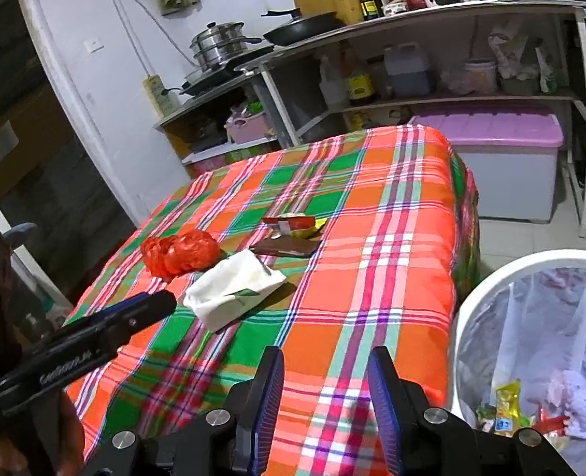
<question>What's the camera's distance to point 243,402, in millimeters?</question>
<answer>83 millimeters</answer>
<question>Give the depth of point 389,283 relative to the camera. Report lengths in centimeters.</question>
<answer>23.1 centimeters</answer>
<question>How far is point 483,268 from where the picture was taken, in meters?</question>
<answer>0.815 meters</answer>
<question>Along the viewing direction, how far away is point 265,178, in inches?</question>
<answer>20.4 inches</answer>
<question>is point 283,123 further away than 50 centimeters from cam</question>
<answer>yes</answer>
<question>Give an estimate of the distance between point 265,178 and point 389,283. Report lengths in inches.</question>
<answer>13.3 inches</answer>
